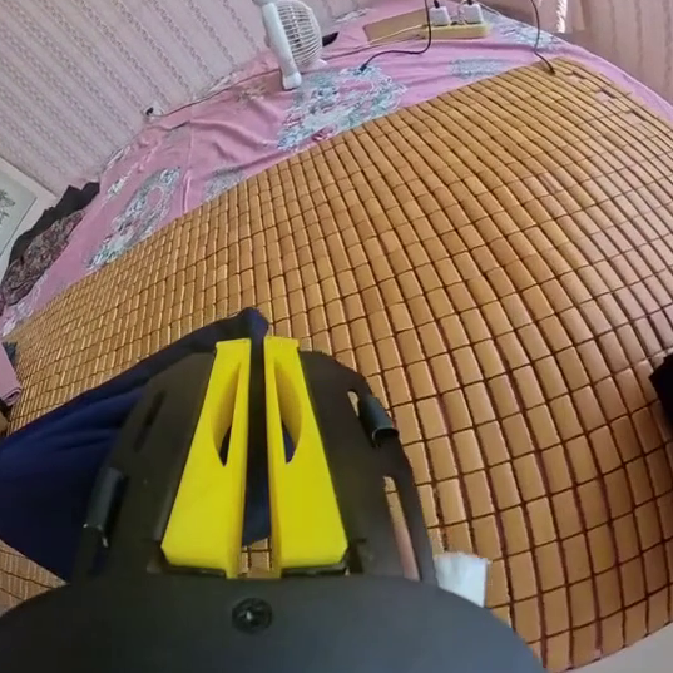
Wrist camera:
Depth reading at pixel (x=104, y=341), in m? Tell me briefly.
Around 0.565 metres.

Pixel (x=387, y=624) is how far from pixel (x=168, y=514), in m? Tell me briefly.
That's roughly 0.045 metres.

how about pixel (x=125, y=278), is it farther than 0.9 metres from the camera
(yes/no)
No

Distance from camera to pixel (x=127, y=297) minus distance to pixel (x=387, y=624): what is it, in m? Tell me briefly.
Roughly 0.559 metres.

How far does pixel (x=187, y=526) lie from the point of view of this shot, in m? Tell me briefly.
I'd estimate 0.057 metres.

